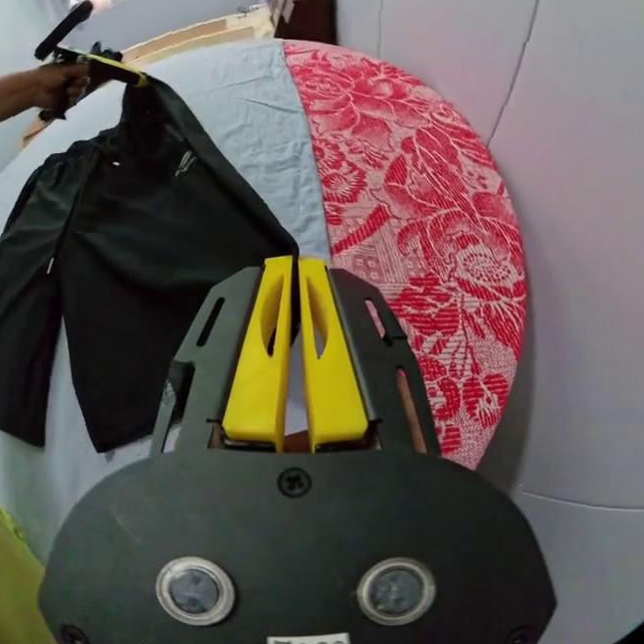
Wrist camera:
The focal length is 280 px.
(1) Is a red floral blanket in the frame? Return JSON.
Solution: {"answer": true}
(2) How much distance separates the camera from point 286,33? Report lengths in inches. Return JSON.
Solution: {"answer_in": 39.8}
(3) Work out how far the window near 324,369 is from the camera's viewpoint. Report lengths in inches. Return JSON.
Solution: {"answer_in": null}
